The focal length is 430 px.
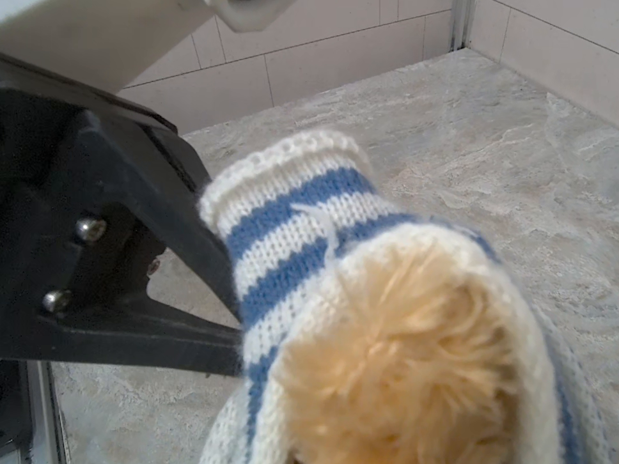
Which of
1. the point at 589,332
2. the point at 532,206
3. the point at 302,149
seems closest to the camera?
the point at 302,149

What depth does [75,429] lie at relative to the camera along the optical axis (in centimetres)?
35.0

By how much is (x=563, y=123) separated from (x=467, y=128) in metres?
0.139

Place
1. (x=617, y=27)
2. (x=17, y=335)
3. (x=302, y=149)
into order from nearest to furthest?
(x=302, y=149) < (x=17, y=335) < (x=617, y=27)

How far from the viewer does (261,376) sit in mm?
88

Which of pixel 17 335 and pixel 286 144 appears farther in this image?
pixel 17 335

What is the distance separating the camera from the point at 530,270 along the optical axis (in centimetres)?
39.8

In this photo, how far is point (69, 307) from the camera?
13.3 cm

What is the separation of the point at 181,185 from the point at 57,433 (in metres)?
0.319

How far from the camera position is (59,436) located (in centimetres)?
35.8

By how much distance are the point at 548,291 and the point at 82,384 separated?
0.412m

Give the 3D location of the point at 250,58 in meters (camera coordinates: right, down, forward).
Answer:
(-0.083, -0.244, 0.693)

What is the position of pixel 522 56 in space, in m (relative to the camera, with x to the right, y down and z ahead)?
(0.366, -0.279, 0.703)

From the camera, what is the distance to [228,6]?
13.1 cm

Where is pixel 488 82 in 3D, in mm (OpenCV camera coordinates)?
(293, -225, 673)

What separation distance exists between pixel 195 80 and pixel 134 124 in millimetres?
588

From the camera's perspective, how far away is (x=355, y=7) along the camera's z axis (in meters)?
0.716

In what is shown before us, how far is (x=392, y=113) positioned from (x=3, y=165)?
0.571 metres

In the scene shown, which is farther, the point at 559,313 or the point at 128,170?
the point at 559,313

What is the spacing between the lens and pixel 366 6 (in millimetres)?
723

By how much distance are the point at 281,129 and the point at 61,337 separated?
51.8cm

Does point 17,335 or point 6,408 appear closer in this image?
point 17,335

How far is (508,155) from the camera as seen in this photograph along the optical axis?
21.00 inches
